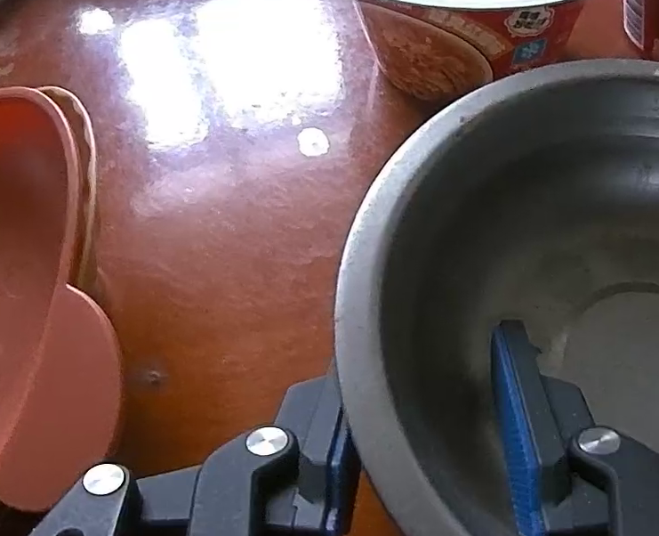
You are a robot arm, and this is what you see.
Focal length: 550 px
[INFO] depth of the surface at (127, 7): 274 mm
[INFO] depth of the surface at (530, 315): 135 mm
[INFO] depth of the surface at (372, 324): 99 mm
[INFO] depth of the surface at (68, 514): 71 mm
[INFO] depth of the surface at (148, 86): 225 mm
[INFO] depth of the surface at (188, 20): 251 mm
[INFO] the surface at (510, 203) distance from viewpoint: 134 mm
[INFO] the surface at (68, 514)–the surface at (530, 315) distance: 115 mm
